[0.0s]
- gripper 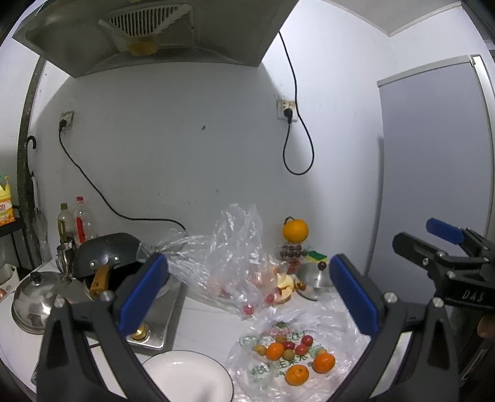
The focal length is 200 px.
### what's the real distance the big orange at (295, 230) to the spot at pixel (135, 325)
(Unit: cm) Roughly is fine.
Approx. 66 centimetres

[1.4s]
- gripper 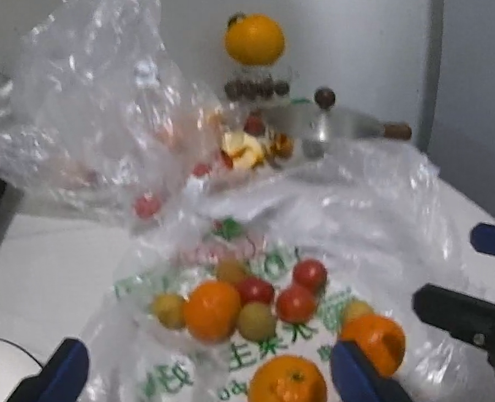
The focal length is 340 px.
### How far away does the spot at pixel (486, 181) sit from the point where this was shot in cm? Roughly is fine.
Approx. 51 centimetres

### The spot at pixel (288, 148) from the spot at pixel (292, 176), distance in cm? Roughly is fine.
Approx. 15 centimetres

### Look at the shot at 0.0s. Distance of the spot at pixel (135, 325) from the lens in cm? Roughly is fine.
Approx. 6 centimetres

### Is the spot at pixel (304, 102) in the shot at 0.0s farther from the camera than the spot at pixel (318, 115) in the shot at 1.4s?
Yes

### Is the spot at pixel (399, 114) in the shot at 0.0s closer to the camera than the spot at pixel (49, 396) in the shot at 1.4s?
No

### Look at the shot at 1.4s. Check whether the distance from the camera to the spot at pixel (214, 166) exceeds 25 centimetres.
Yes

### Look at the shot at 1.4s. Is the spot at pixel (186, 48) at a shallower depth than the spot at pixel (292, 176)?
No

